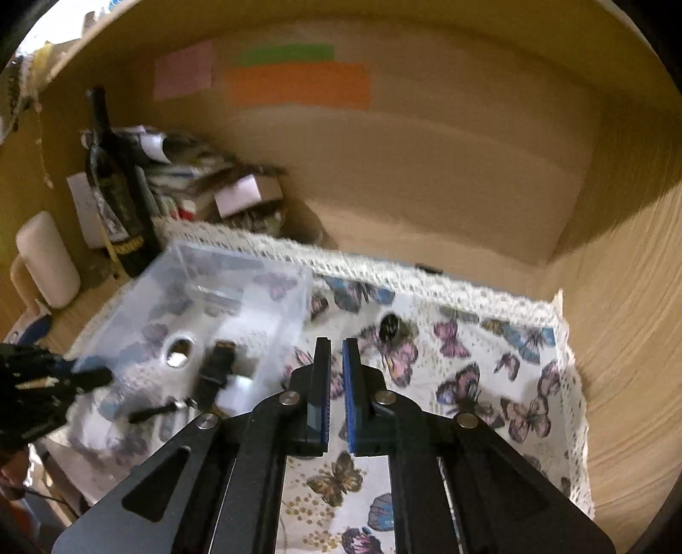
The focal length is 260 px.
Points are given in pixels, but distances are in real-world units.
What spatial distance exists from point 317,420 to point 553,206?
391 mm

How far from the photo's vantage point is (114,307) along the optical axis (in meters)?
0.269

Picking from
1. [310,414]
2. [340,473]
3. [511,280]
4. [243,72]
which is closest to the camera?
[310,414]

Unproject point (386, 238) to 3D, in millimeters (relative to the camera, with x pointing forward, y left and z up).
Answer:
(384, -78, 66)

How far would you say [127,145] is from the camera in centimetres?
23.0

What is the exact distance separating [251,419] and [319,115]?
0.343 meters

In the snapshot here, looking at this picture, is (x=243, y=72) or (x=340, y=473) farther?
(x=243, y=72)

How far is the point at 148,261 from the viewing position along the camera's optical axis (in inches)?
12.57

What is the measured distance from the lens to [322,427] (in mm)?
70

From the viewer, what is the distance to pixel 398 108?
10.25 inches

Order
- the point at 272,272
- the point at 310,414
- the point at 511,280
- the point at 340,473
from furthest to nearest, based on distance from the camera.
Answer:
the point at 511,280
the point at 272,272
the point at 340,473
the point at 310,414

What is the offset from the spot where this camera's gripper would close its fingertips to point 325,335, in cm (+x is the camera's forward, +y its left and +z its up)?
(14.1, 1.0, -1.8)

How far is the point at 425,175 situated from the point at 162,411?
0.387 meters

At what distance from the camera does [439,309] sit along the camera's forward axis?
0.301 metres

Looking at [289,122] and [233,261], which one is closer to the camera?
[233,261]

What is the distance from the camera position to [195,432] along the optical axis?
0.059m

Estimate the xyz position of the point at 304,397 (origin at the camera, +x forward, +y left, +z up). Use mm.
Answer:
(83, 10, -39)

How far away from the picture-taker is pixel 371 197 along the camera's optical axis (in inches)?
13.83

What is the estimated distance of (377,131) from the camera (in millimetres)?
288

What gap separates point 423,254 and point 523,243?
16.0cm

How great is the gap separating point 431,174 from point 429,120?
73 millimetres

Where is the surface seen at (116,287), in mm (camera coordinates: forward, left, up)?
(304, 337, -7)

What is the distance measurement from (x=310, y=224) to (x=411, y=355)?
25.0 centimetres

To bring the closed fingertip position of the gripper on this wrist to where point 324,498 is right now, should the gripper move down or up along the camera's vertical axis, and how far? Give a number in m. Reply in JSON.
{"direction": "down", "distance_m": 0.129}

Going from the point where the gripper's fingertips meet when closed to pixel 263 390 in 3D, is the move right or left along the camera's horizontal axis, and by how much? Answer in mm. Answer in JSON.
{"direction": "left", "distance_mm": 56}

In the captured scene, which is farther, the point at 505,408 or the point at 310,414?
the point at 505,408

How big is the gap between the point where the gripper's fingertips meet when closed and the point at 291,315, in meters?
0.096
